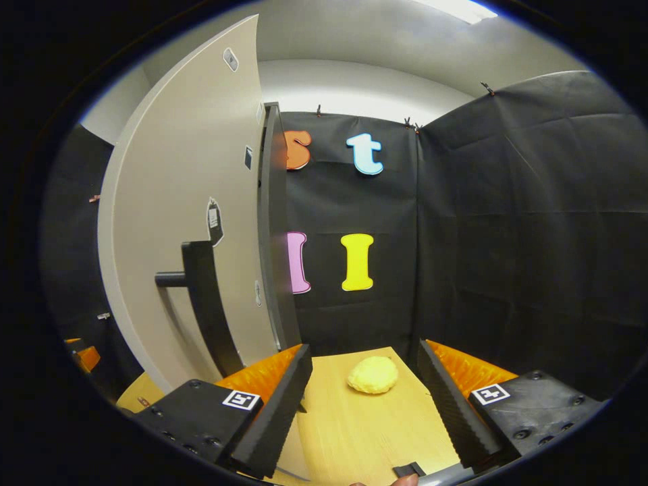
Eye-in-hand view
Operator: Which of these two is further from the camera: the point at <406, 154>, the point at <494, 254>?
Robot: The point at <406, 154>, by depth.
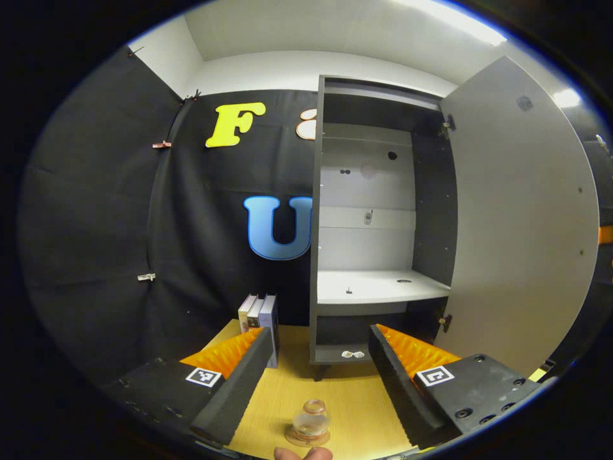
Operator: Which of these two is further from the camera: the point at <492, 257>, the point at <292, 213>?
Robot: The point at <292, 213>, by depth.
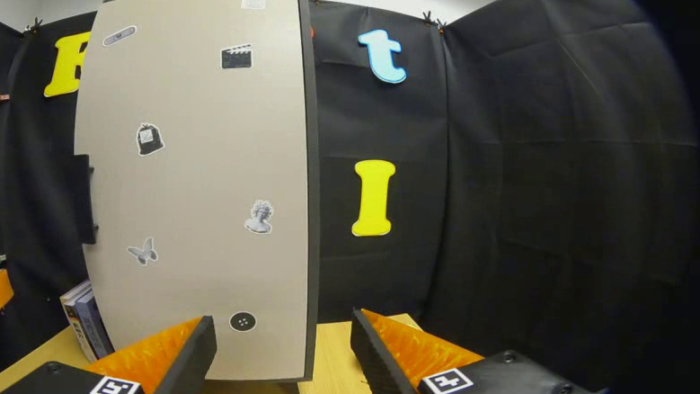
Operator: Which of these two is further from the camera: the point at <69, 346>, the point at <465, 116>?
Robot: The point at <465, 116>, by depth.
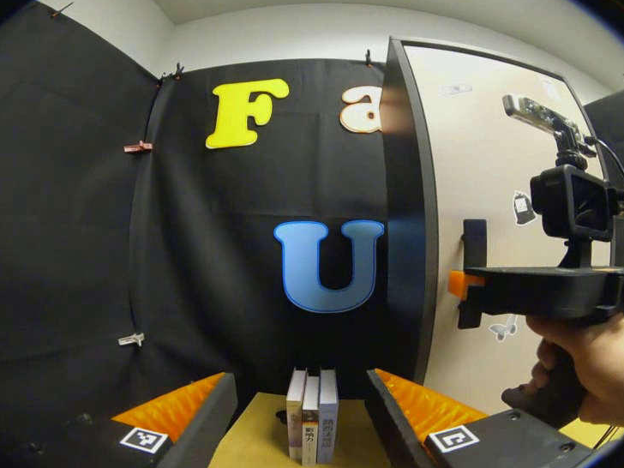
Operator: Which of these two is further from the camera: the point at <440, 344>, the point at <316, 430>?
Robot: The point at <316, 430>, by depth.
